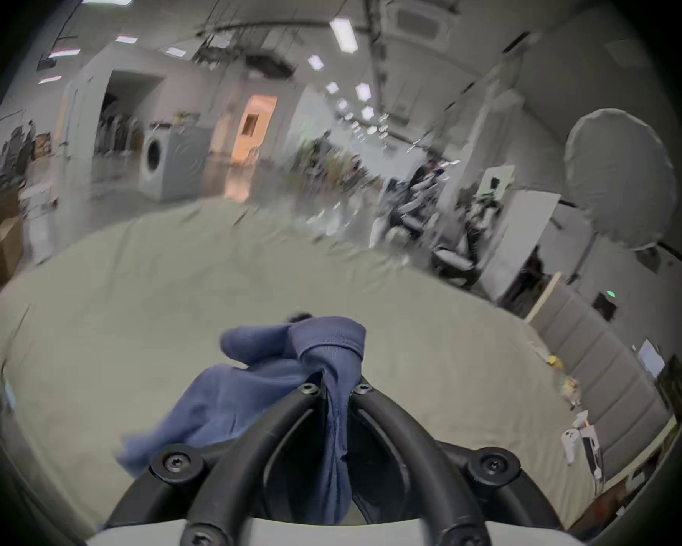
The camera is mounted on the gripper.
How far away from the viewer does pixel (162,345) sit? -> 10.5 inches
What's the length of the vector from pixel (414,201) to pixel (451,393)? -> 152.7 inches
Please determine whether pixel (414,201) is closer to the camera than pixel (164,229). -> No
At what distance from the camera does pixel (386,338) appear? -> 19.7 inches
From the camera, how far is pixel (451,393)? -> 15.9 inches
